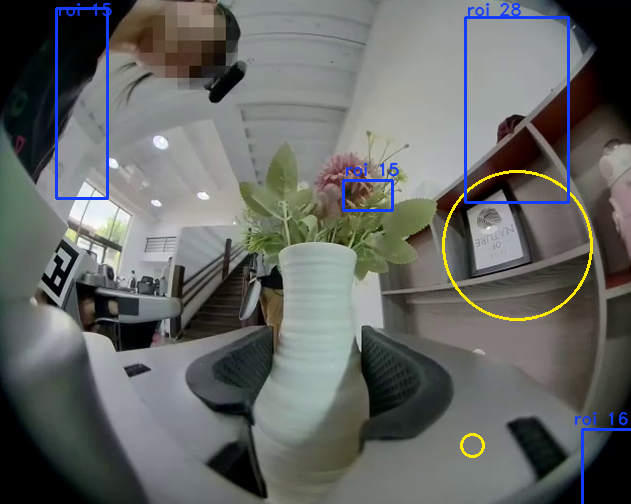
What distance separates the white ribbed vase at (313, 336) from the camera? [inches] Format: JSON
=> {"result_in": 3.1}
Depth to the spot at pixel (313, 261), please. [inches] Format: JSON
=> {"result_in": 3.4}
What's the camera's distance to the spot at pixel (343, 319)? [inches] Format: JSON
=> {"result_in": 3.4}
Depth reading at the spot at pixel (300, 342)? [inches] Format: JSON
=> {"result_in": 3.1}
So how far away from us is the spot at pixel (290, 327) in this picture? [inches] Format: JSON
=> {"result_in": 3.3}
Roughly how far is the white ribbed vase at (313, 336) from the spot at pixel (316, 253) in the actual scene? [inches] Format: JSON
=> {"result_in": 1.8}
